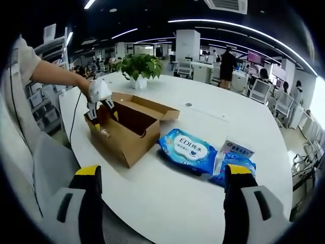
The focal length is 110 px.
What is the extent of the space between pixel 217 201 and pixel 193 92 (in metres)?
0.738

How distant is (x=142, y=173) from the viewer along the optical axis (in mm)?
274

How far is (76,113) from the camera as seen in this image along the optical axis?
549 millimetres

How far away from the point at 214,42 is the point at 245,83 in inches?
169.04

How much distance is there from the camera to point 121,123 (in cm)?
45.9

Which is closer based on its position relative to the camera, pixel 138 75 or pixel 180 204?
pixel 180 204

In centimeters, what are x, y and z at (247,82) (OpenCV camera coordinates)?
(230.5, -103.6, 208.9)

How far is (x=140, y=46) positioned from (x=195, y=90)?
20.723 feet

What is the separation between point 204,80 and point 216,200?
3.184 metres

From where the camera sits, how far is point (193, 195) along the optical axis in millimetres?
216

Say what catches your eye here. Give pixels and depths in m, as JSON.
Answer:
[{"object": "small white carton", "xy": [237, 150], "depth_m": 0.275}, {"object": "open cardboard shoe box", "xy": [127, 138], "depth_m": 0.385}, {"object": "white table", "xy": [203, 203], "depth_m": 0.195}, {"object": "potted plant", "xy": [138, 66], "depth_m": 0.686}]

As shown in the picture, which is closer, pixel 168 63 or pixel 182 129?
pixel 182 129

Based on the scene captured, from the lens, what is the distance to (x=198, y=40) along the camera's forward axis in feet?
14.145

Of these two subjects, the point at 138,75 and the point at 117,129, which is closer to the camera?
the point at 117,129

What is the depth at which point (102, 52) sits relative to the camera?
4.633 metres

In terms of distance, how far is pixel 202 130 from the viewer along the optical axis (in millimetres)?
427

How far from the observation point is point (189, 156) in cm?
28.1

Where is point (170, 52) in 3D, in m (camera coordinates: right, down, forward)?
(0.433, -3.834, 5.197)
